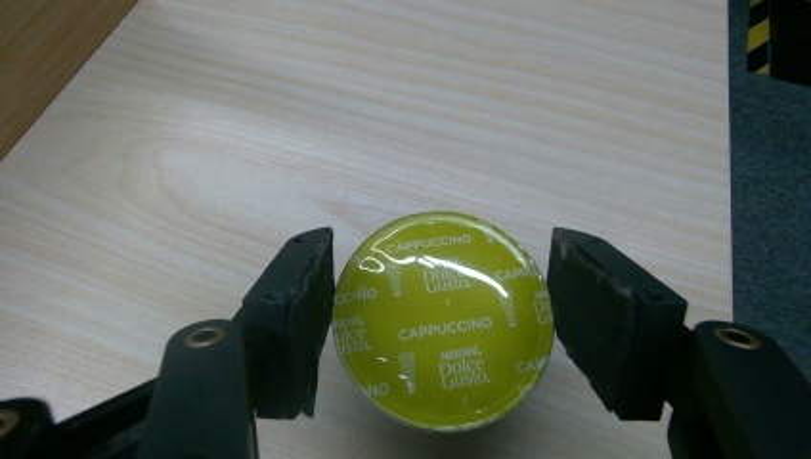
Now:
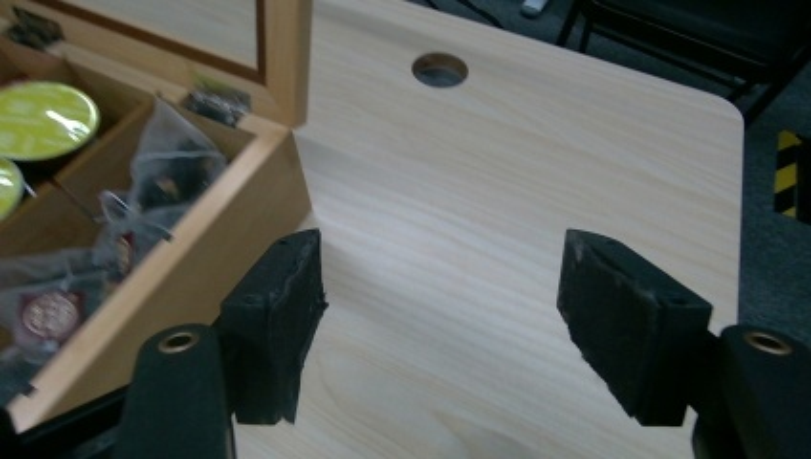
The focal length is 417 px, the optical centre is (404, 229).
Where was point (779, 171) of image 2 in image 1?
[752, 28]
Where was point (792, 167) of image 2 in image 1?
[765, 22]
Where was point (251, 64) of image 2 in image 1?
out of view
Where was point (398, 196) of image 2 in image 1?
out of view
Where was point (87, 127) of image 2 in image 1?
out of view
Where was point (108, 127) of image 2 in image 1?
out of view
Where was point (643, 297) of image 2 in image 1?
on the gripper
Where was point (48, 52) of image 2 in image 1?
out of view
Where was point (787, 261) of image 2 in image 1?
[761, 120]
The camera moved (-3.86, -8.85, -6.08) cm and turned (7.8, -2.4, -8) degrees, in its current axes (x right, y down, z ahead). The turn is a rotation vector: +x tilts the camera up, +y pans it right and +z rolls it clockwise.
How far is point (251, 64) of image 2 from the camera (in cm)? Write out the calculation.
Same point in image 1: out of view, so can't triangulate
Estimated depth: about 21.8 cm
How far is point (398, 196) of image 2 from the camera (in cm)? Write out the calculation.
Same point in image 1: out of view, so can't triangulate
Estimated depth: about 29.0 cm
